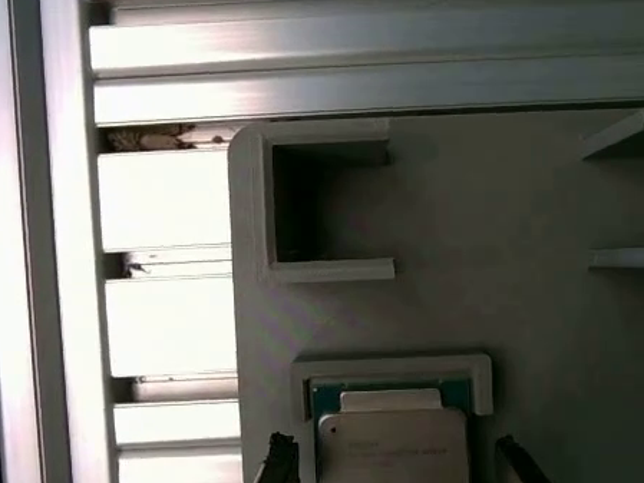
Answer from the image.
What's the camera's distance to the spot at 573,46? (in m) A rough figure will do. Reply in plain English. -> The camera is 0.18m from the spot at 573,46.
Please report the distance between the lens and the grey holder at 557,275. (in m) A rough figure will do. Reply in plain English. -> Looks like 0.17m.
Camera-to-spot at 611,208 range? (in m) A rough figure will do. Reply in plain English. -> Maybe 0.17m.
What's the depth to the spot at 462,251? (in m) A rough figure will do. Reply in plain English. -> I'd estimate 0.17m.
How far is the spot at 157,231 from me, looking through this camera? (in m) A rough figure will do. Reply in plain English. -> Looks like 0.18m.
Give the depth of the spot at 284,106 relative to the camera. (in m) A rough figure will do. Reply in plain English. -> 0.18m from the camera.
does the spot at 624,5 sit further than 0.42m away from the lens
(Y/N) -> N.
